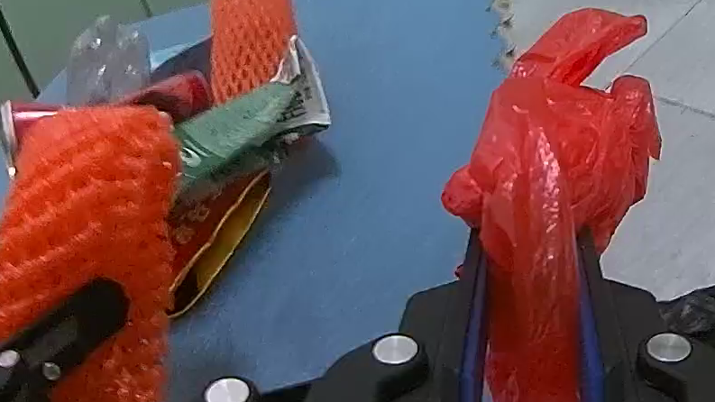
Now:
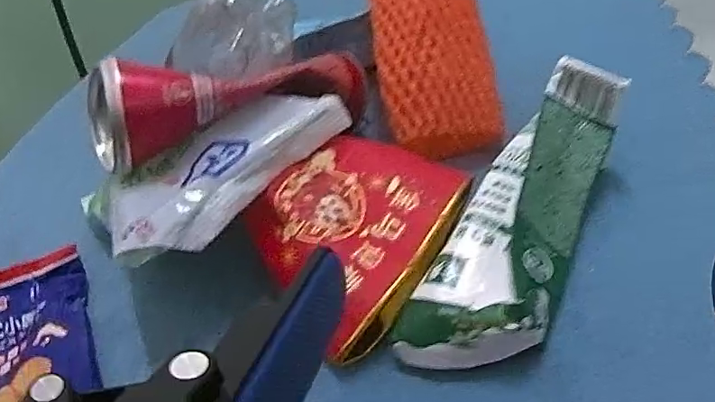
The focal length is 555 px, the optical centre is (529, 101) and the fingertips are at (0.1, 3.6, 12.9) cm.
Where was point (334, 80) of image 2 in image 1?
[177, 99]
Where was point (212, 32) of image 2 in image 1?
[86, 70]
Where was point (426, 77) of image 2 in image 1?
[241, 90]
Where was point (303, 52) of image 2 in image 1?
[162, 76]
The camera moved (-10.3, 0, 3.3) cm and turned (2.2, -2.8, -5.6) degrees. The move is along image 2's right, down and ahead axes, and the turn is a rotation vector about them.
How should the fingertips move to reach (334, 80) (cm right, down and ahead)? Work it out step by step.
In image 1: (177, 99)
Lens distortion: too large to triangulate
Depth by eye ≈ 26.6 cm
Right of the camera ≈ -9.7 cm
Down from the camera ≈ -1.0 cm
Offset = (right, down, depth) - fingertips = (-9.7, -1.0, 26.6) - (0.1, 3.6, 12.9) = (-9.8, -4.6, 13.7) cm
Between the fingers? no
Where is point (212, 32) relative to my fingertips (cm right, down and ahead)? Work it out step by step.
In image 1: (86, 70)
Lens distortion: too large to triangulate
Depth by eye ≈ 23.9 cm
Right of the camera ≈ -15.6 cm
Down from the camera ≈ -3.4 cm
Offset = (right, down, depth) - fingertips = (-15.6, -3.4, 23.9) - (0.1, 3.6, 12.9) = (-15.7, -7.0, 11.0) cm
Between the fingers? no
